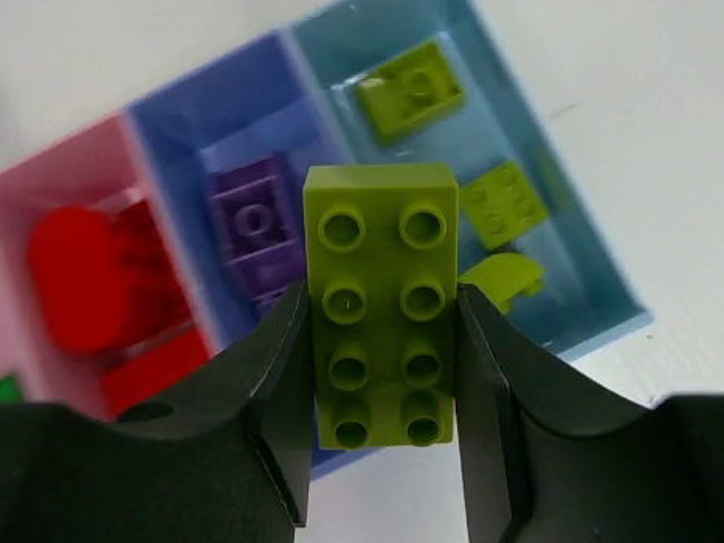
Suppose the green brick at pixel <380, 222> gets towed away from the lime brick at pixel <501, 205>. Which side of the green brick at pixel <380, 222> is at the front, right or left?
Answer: Left.
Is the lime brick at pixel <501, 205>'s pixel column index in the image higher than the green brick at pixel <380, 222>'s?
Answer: Yes.
